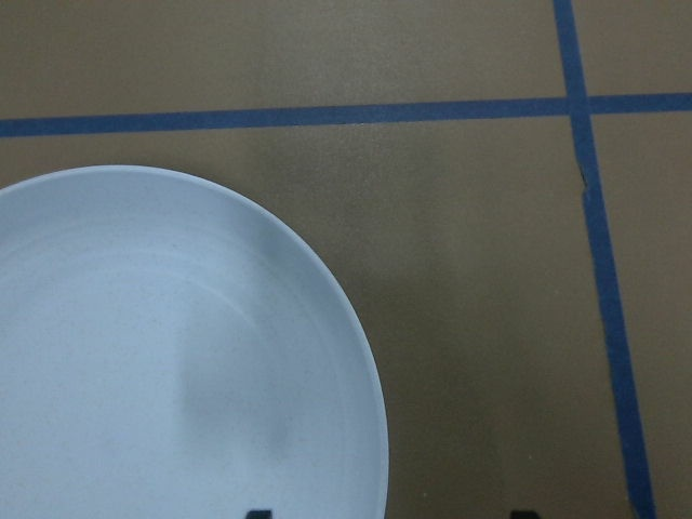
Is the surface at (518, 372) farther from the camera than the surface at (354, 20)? No.
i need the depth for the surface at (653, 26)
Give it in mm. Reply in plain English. The range from the camera to the surface at (653, 26) is 262 mm.
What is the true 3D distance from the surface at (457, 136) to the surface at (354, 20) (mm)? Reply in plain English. The distance separating the surface at (457, 136) and the surface at (354, 20) is roughly 86 mm.
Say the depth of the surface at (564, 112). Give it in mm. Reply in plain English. The distance between the lens and the surface at (564, 112) is 249 mm.
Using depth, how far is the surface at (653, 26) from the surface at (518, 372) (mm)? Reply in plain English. The straight-line distance between the surface at (653, 26) and the surface at (518, 372) is 198 mm.
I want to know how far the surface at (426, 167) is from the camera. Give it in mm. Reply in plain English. The distance from the camera to the surface at (426, 167) comes out to 243 mm.
